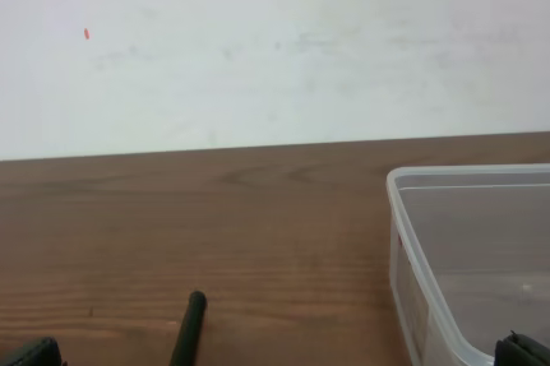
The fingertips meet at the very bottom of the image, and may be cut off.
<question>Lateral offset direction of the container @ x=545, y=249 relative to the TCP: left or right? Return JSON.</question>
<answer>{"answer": "right"}</answer>
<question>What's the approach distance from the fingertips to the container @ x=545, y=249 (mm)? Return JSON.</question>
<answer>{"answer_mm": 228}</answer>
